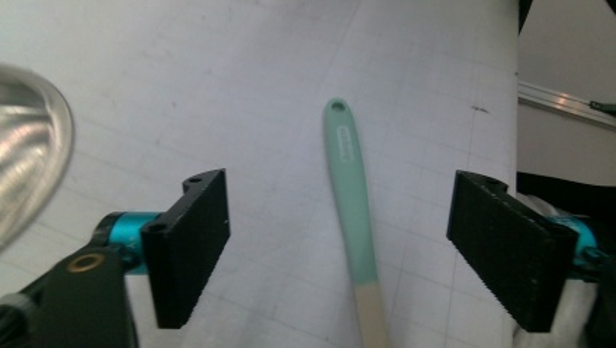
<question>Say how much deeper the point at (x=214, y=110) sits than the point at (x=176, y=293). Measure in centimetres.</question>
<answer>11.8</answer>
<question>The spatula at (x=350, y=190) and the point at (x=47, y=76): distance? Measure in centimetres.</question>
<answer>20.1</answer>
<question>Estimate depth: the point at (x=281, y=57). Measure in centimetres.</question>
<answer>21.3</answer>
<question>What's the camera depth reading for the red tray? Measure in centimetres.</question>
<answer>red tray not visible</answer>
